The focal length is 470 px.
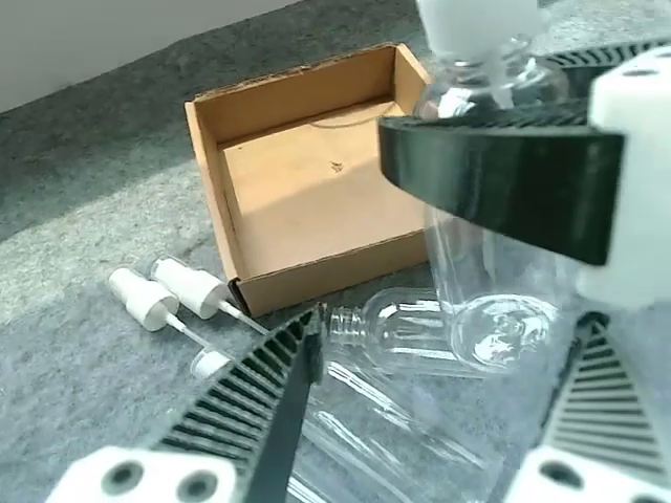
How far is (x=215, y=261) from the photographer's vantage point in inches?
11.33

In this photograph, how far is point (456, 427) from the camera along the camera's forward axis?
22.4 centimetres

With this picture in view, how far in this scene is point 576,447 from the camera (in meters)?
0.077

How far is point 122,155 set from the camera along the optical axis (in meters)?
0.348

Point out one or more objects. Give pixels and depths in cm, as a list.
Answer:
- cardboard box [299,86]: 33.2 cm
- loose spray tops [142,299]: 25.5 cm
- uncapped bottle [404,330]: 25.3 cm

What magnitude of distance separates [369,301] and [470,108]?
16.3 centimetres

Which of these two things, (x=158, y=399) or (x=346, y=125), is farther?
(x=346, y=125)

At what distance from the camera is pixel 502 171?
81 millimetres

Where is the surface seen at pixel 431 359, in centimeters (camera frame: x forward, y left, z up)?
(24.3, -4.9, -5.6)

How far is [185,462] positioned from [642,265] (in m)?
0.076

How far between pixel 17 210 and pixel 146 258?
0.111 metres

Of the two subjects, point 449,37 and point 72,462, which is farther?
point 72,462

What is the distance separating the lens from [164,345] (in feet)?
0.850

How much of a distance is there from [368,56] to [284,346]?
0.266 m

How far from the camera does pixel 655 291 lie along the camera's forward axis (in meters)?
0.069

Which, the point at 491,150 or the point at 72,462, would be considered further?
the point at 72,462

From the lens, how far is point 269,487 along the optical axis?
0.088 metres

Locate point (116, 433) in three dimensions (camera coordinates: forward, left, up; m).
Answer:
(0.234, 0.107, -0.090)
